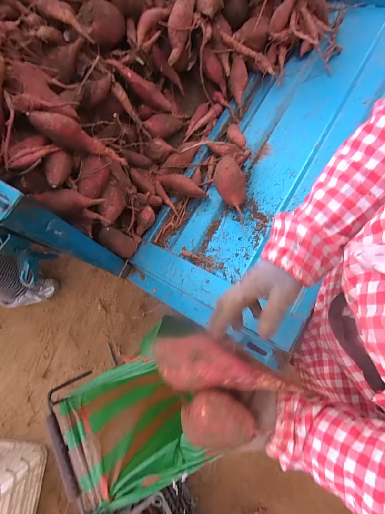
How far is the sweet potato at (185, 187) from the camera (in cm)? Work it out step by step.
Opposite edges: (157, 176), (207, 197)
Real size ≈ 13.5 cm
Size in the image = √((207 - 157)² + (197 - 176)²) = 54 px
Focal length ≈ 270 px
Distance from the camera = focal length · real size / size in the image = 270 · 13.5 / 54 = 67.5 cm
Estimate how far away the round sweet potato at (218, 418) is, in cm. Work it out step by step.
Opposite edges: (181, 420), (255, 420)
Real size ≈ 10.6 cm
Size in the image = 255 - 181 = 74 px
Distance from the camera = focal length · real size / size in the image = 270 · 10.6 / 74 = 38.7 cm
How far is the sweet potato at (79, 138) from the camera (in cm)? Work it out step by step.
Opposite edges: (28, 113), (125, 163)
Real size ≈ 21.5 cm
Size in the image = √((125 - 28)² + (163 - 113)²) = 109 px
Distance from the camera = focal length · real size / size in the image = 270 · 21.5 / 109 = 53.3 cm
